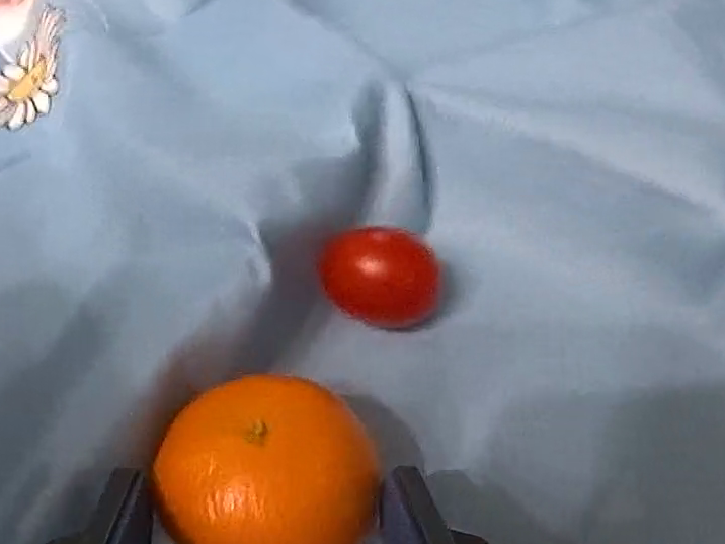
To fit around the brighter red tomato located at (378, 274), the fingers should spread 30 millimeters.
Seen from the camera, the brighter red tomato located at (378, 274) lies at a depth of 151 millimeters.
